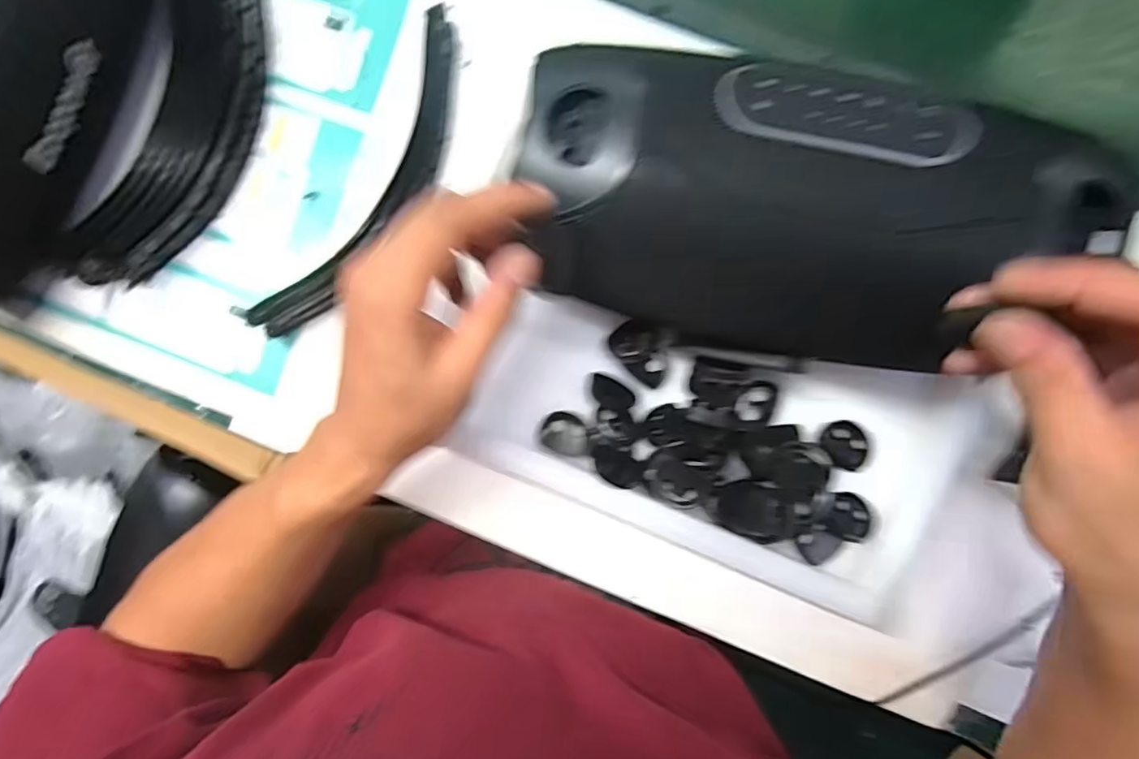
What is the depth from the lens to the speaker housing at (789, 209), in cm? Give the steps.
Edges: (519, 140), (1124, 244)
True size parallel to the image plane ≈ 32.6 cm
Apparent size = √((1124 − 519)² + (244 − 140)²) = 614 px
Focal length ≈ 570 px
Distance from the camera = focal length × true size ÷ apparent size = 570 × 32.6 ÷ 614 = 30.3 cm
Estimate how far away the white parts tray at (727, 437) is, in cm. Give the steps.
Edges: (532, 294), (985, 482)
True size parallel to the image plane ≈ 32.6 cm
Apparent size = √((985 − 532)² + (482 − 294)²) = 490 px
Distance from the camera = focal length × true size ÷ apparent size = 570 × 32.6 ÷ 490 = 37.9 cm
